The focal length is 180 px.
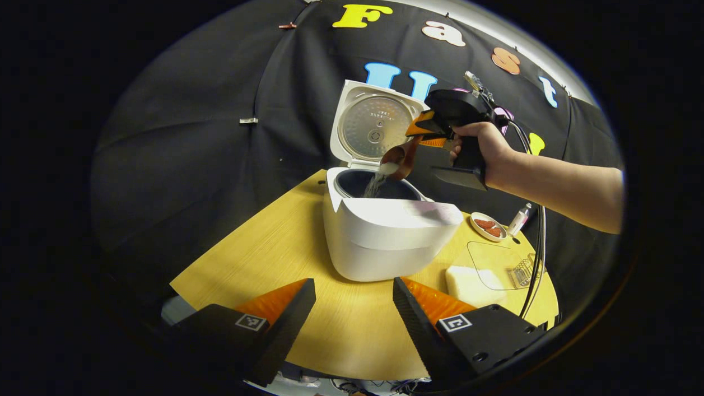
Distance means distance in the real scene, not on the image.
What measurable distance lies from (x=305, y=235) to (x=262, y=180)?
591 millimetres

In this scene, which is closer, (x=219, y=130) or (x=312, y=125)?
(x=219, y=130)

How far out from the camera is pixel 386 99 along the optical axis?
1.195 ft

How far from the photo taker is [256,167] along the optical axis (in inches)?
32.24

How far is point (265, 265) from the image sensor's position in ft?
1.045

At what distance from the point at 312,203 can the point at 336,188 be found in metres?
0.230

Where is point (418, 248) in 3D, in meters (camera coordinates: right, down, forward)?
(0.111, 0.095, 0.273)

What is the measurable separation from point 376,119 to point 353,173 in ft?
0.556

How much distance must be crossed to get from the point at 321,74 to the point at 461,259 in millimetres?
946

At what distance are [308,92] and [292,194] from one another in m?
0.542

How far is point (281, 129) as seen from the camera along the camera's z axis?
75.9cm

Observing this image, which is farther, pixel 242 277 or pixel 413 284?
pixel 242 277

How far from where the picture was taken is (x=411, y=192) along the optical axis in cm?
42.6

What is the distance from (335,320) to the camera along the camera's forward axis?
0.240 meters

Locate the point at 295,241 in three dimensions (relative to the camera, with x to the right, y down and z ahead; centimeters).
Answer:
(-13.6, 12.0, 40.7)

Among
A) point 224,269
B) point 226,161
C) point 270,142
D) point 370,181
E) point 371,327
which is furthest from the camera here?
point 270,142

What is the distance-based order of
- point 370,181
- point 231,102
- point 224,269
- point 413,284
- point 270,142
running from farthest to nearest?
1. point 270,142
2. point 231,102
3. point 370,181
4. point 224,269
5. point 413,284

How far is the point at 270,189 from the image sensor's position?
2.951 ft

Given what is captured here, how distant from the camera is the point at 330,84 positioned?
65.5 cm

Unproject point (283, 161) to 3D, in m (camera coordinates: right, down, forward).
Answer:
(-0.349, -0.210, 0.845)

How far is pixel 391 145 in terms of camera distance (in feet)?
1.522

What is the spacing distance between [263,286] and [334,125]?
0.428 metres

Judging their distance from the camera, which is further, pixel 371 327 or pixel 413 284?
pixel 371 327
